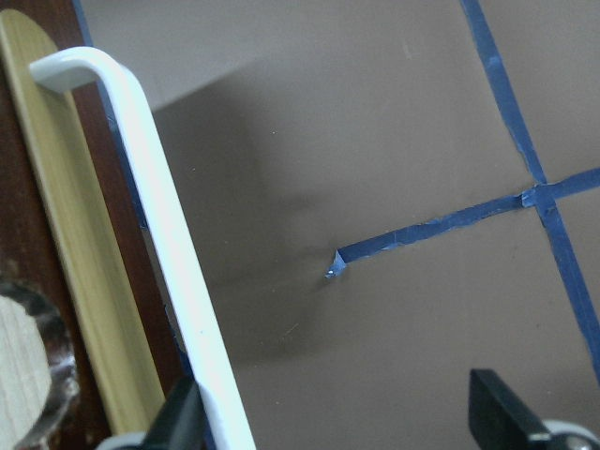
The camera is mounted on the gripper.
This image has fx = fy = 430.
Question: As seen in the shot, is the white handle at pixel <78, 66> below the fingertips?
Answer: No.

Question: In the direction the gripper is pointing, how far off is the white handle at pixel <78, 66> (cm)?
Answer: 0.8 centimeters along the approach axis.

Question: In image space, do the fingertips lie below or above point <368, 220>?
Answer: The fingertips appear below point <368, 220> in the 2D image.

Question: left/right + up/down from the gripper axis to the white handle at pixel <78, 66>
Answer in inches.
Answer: Shift 3.7 inches to the left and 4.6 inches up.

